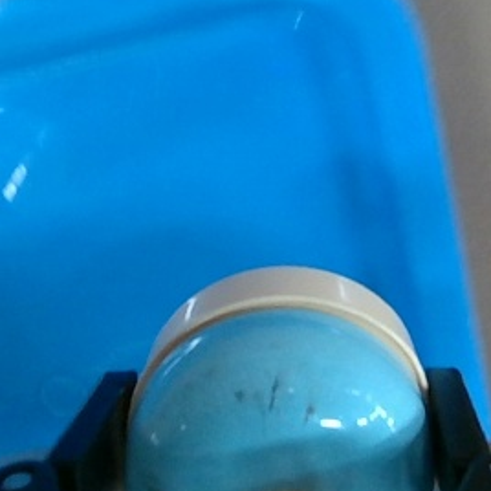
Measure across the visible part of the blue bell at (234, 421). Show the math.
Real size: about 5.5 cm
Edge pixels: (129, 421), (427, 421)
Size in the image = 427 - 129 = 298 px
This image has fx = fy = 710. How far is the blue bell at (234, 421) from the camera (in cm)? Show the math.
Distance from the camera = focal length * real size / size in the image = 710 * 5.5 / 298 = 13.1 cm
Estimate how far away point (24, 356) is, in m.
0.230
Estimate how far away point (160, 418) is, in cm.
12.6
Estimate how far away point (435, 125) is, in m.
0.175
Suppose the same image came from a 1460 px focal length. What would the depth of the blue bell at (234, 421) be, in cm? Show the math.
Distance from the camera = focal length * real size / size in the image = 1460 * 5.5 / 298 = 26.9 cm
